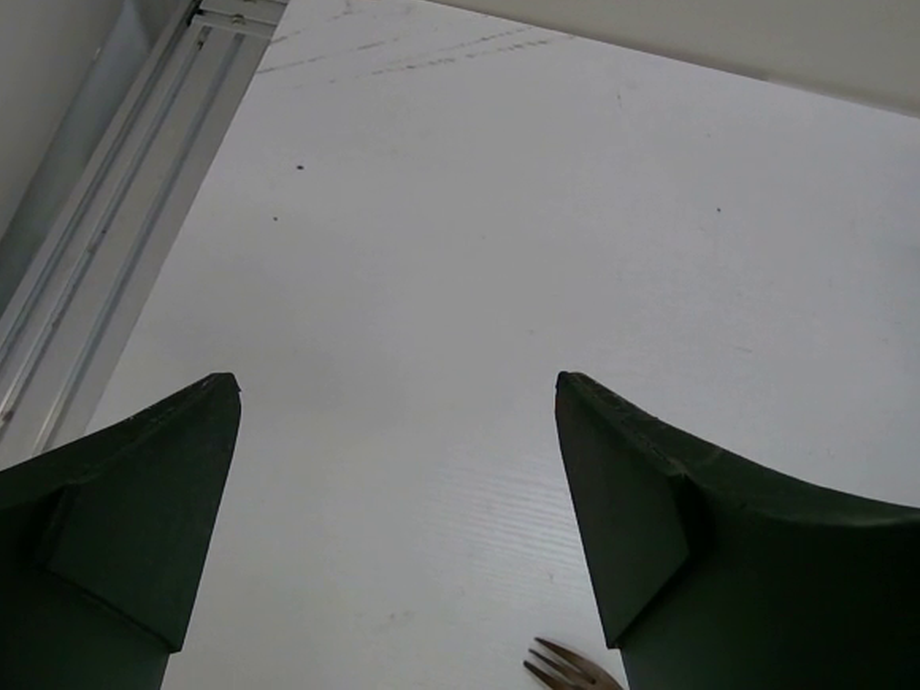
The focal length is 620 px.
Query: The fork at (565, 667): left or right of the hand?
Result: I'm going with right.
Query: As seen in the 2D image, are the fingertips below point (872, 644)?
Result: No.
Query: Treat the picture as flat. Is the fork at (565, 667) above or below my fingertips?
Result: In the picture, the fork at (565, 667) is below the fingertips.
